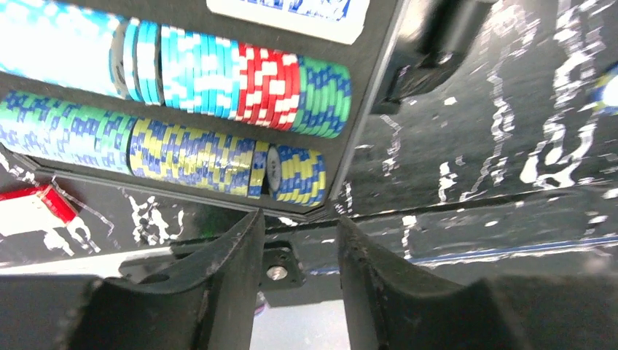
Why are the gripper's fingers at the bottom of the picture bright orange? They aren't orange; they're black.
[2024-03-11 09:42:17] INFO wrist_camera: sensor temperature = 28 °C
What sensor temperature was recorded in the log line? 28 °C
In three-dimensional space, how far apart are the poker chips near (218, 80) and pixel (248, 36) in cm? 2.5
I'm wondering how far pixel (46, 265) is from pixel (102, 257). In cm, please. 7.8
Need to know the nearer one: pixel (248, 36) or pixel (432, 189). pixel (248, 36)
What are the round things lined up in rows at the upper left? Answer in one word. Chips
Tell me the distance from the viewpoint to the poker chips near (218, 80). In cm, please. 14.4
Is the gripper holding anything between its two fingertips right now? No, there is nothing held between the fingertips.
